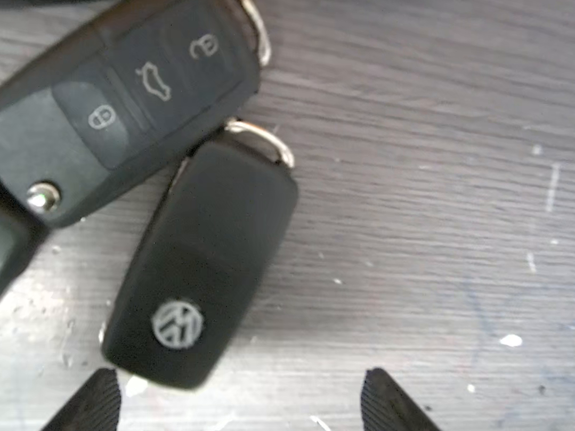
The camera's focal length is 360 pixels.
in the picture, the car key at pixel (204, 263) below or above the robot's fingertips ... Above.
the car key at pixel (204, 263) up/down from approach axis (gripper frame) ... 0.031 m up.
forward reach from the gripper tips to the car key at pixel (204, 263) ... 0.008 m.
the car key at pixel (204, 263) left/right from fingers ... 0.013 m to the left.
